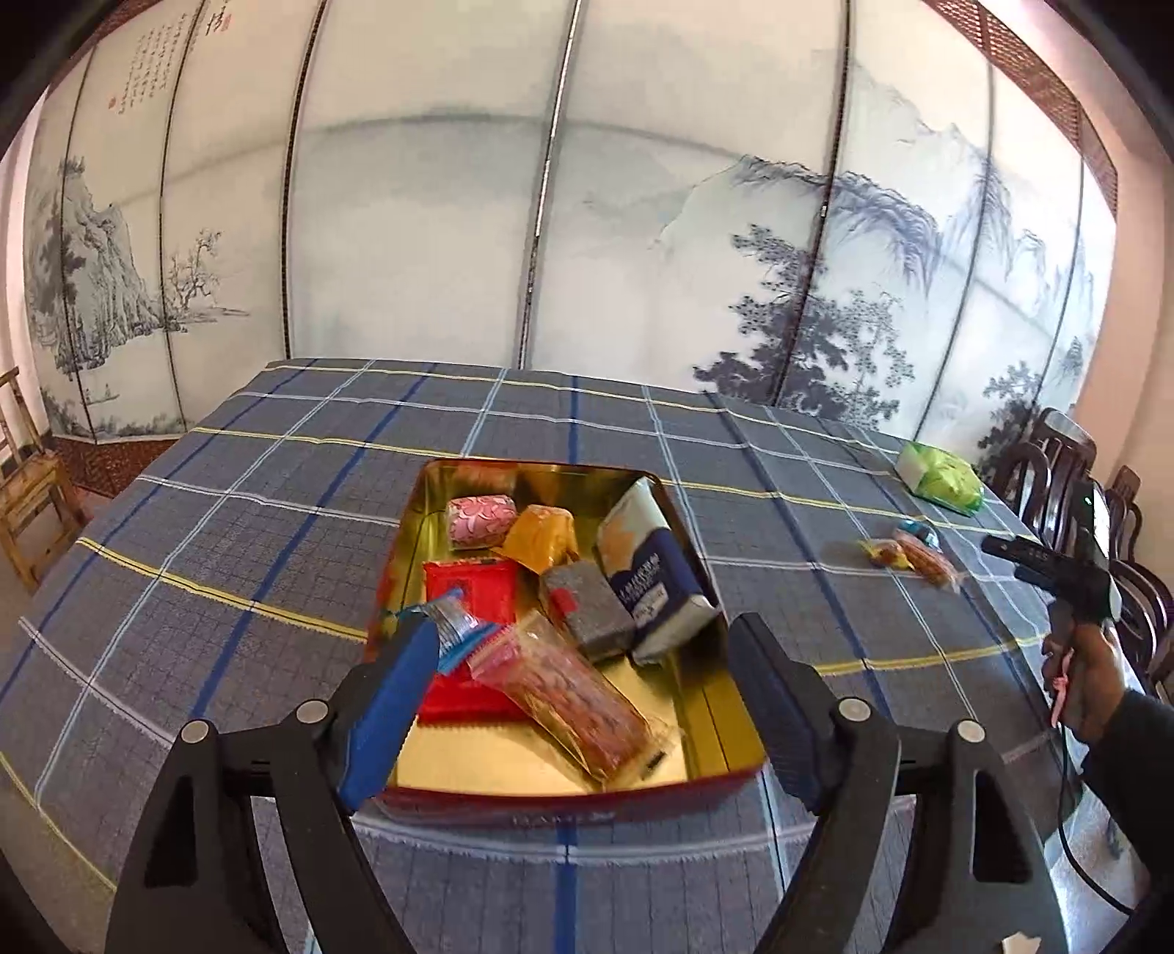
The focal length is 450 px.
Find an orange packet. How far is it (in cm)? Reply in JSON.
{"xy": [544, 535], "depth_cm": 28.2}
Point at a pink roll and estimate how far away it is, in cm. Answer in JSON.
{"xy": [480, 519], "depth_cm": 30.9}
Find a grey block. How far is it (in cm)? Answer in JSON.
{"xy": [592, 605], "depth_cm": 25.5}
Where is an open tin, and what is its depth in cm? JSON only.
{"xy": [723, 741], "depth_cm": 19.5}
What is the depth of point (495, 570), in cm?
28.4
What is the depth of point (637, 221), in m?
0.661
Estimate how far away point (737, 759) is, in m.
0.177
